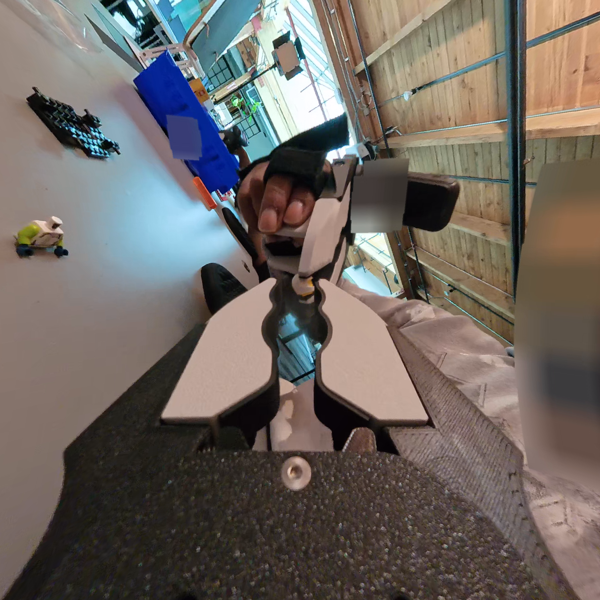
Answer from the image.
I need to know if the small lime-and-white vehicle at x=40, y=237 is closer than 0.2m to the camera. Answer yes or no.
Yes

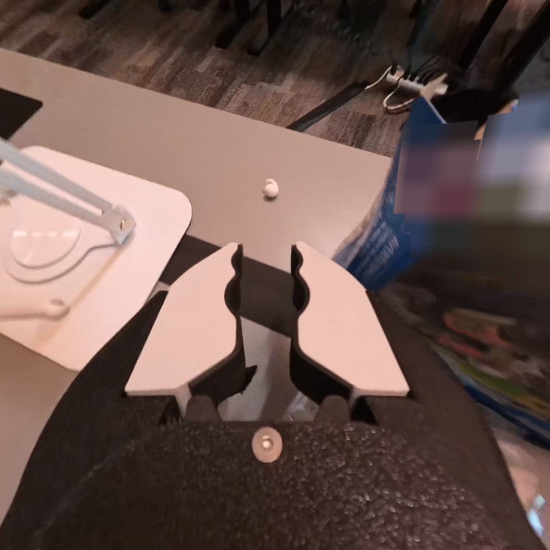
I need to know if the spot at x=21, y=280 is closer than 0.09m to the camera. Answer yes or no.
No

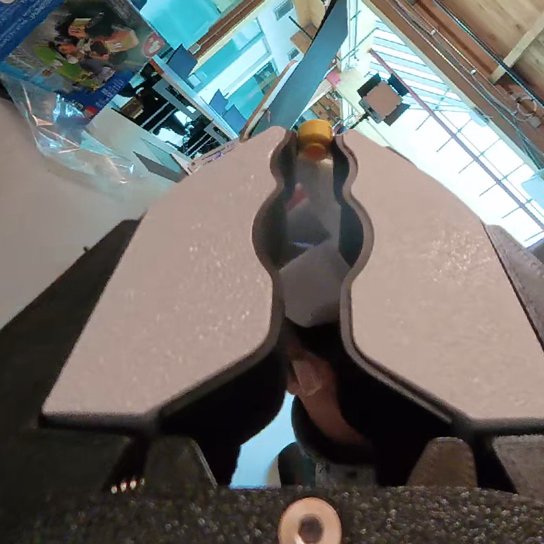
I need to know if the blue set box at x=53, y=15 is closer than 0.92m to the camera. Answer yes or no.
Yes

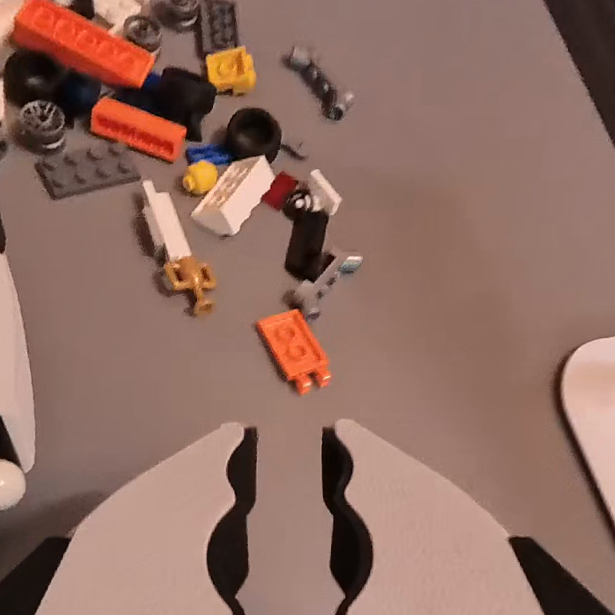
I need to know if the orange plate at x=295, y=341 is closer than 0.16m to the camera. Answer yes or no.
No

